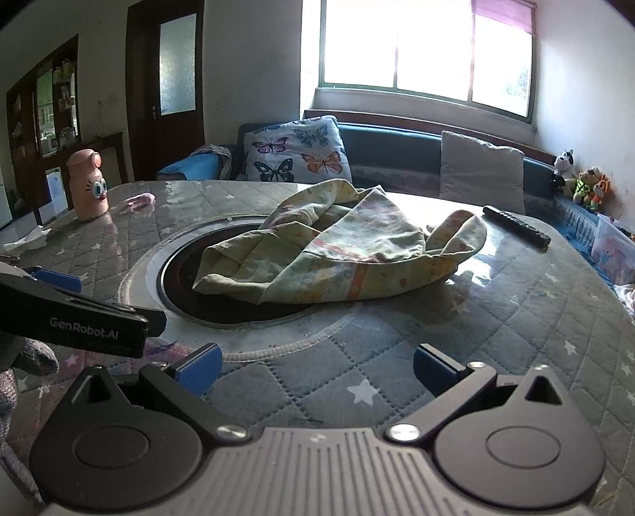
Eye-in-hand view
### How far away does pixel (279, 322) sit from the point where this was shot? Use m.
about 0.269 m

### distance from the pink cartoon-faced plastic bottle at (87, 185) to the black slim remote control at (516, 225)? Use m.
about 0.873 m

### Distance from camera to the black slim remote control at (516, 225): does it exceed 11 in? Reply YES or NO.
YES

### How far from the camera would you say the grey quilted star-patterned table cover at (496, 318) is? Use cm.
about 27.5 cm

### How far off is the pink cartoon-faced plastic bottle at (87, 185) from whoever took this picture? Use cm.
about 45.1 cm

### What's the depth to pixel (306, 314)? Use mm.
about 279 mm

